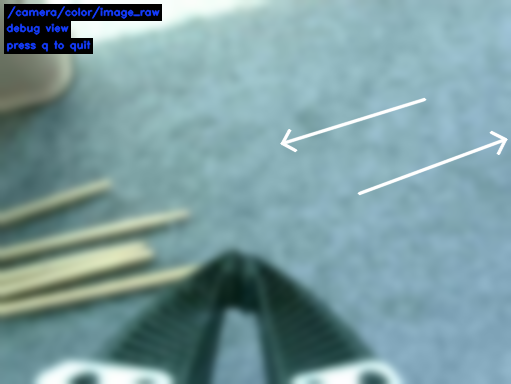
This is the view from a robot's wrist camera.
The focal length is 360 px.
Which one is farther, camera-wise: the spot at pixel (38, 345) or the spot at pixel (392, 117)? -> It would be the spot at pixel (392, 117).
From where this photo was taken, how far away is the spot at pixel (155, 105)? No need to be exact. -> 8 inches from the camera.
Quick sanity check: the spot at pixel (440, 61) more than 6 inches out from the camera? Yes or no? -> yes
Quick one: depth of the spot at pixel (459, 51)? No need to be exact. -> It's roughly 8 inches from the lens.
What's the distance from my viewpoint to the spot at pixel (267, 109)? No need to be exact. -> The depth is 8 inches.
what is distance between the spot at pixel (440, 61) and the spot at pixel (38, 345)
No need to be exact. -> 10 inches
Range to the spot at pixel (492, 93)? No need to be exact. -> Estimated at 8 inches.
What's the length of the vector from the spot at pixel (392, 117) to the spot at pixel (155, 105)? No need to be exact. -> It's about 5 inches.
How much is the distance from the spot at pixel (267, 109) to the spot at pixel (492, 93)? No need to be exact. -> My estimate is 5 inches.
